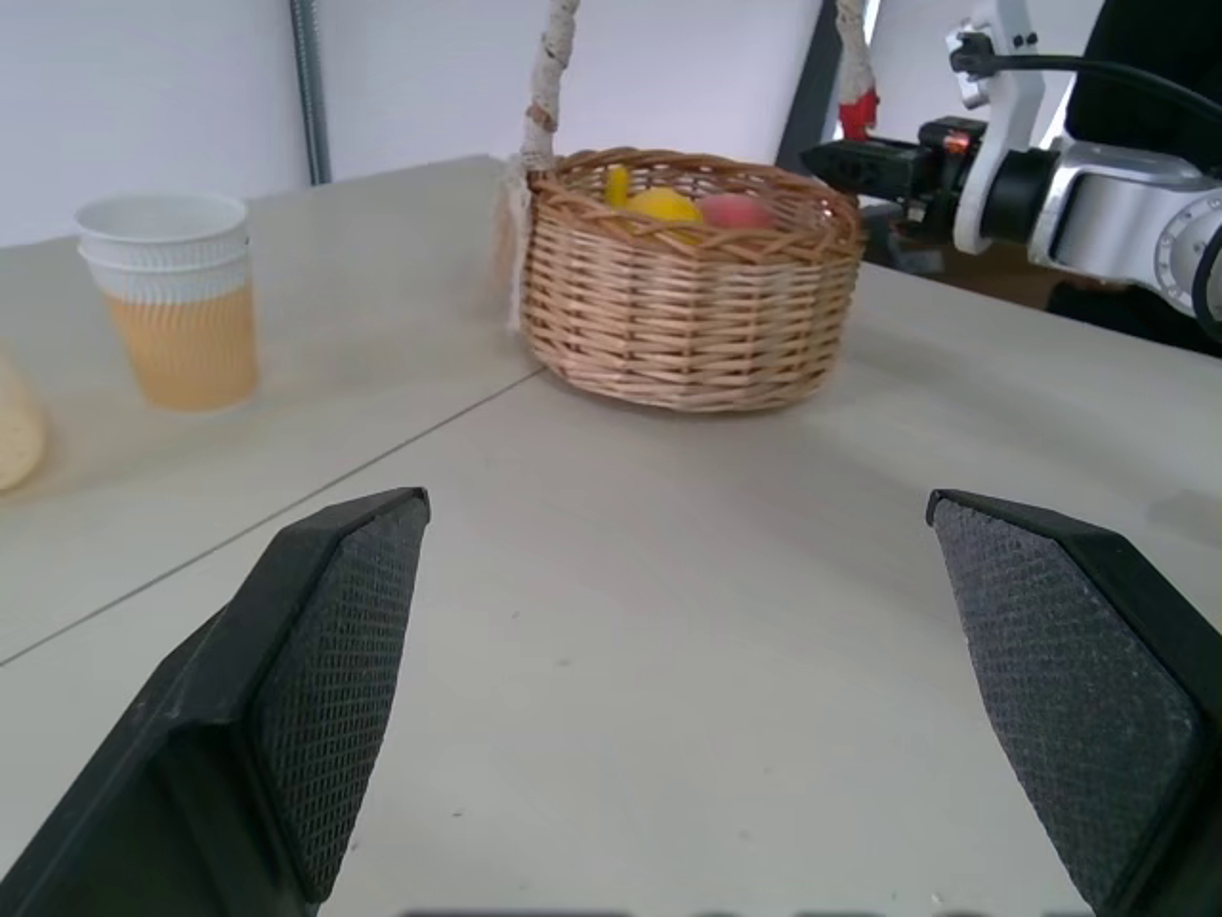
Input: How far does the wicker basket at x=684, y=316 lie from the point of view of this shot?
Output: roughly 38.6 cm
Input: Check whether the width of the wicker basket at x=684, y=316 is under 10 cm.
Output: no
